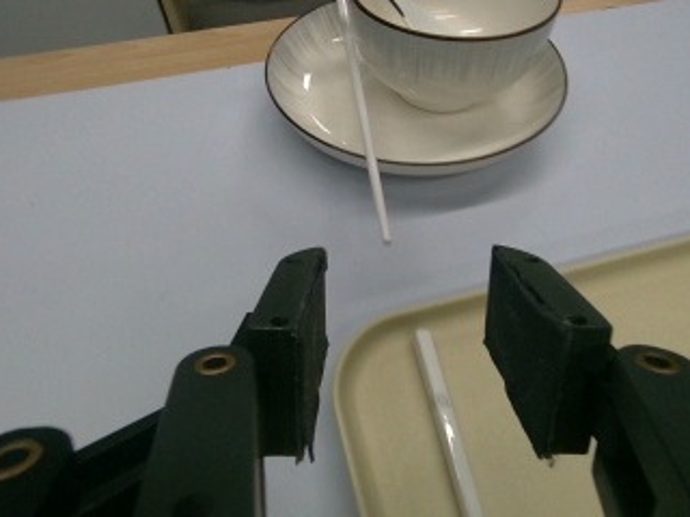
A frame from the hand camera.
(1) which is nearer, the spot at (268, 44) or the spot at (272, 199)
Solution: spot at (272, 199)
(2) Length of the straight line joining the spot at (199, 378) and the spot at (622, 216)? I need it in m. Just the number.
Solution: 0.250
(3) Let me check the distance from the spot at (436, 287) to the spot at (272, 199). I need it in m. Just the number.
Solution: 0.103
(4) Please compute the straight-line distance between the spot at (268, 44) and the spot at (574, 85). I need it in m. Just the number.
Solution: 0.242
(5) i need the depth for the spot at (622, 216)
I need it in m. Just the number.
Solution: 0.246
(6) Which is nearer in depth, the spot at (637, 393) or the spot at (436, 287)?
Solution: spot at (637, 393)
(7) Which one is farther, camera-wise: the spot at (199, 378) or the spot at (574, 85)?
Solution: spot at (574, 85)
